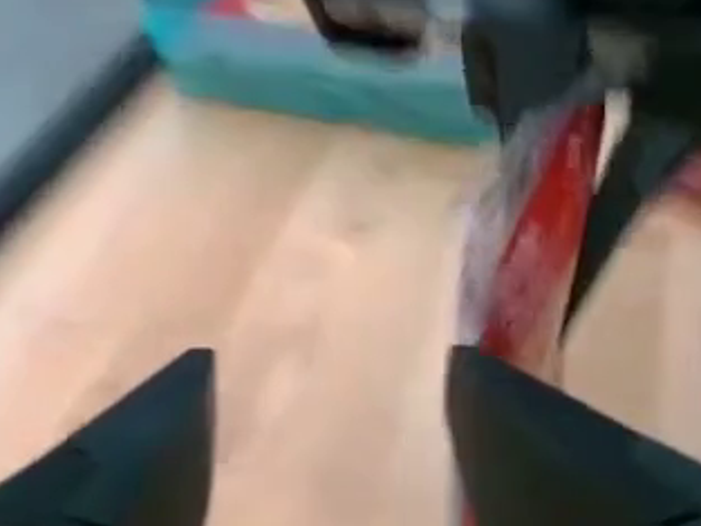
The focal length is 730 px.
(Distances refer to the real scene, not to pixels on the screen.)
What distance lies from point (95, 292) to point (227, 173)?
0.361 feet

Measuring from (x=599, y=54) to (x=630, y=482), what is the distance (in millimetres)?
143

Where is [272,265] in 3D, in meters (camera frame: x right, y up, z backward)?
(-0.041, -0.001, -0.372)

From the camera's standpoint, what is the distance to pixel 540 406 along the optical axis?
8.5cm

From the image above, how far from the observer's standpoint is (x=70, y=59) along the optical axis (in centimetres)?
232.5

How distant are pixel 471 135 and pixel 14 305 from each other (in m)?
0.27

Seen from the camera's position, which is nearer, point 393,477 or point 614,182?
point 614,182

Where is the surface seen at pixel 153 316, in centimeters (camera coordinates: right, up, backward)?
(-9.9, -2.7, -35.3)

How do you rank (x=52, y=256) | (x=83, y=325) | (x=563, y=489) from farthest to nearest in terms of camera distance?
(x=52, y=256) → (x=83, y=325) → (x=563, y=489)

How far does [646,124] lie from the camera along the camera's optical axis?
183 mm

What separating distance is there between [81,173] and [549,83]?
0.34 m

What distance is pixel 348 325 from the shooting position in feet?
1.11

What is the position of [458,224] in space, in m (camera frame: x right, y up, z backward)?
(0.054, 0.020, -0.382)

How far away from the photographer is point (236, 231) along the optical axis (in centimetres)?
39.3

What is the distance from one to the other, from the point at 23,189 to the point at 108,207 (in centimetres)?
5.4

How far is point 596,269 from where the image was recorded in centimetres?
18.4

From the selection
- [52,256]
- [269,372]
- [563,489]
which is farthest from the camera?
[52,256]

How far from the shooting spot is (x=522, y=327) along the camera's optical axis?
0.440ft

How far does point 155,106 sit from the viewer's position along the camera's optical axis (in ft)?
1.62

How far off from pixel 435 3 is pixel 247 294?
7.45 inches

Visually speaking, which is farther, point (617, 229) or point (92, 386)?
point (92, 386)

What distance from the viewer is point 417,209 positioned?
1.293 feet

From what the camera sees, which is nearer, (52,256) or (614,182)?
(614,182)
